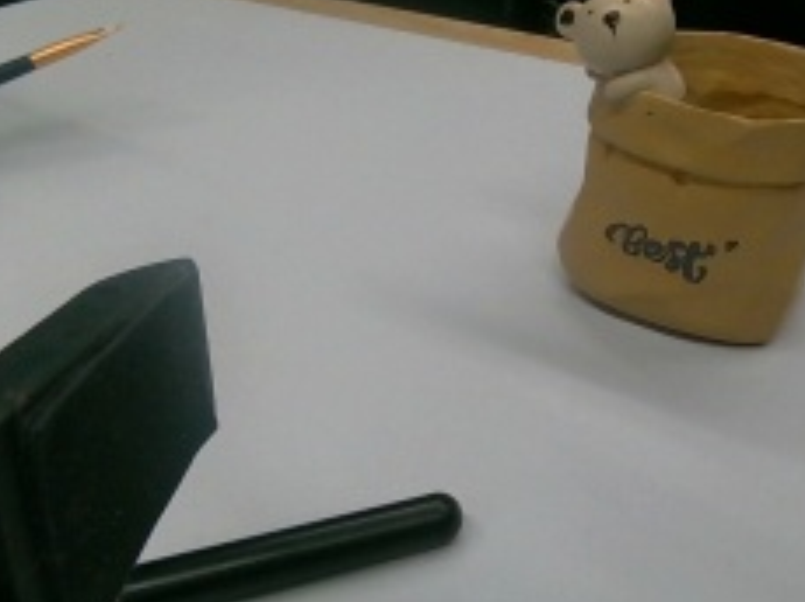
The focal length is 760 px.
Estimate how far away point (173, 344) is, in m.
0.082
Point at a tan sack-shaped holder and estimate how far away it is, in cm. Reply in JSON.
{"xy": [705, 183], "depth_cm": 20.7}
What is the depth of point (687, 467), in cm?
19.8
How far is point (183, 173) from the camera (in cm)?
34.2
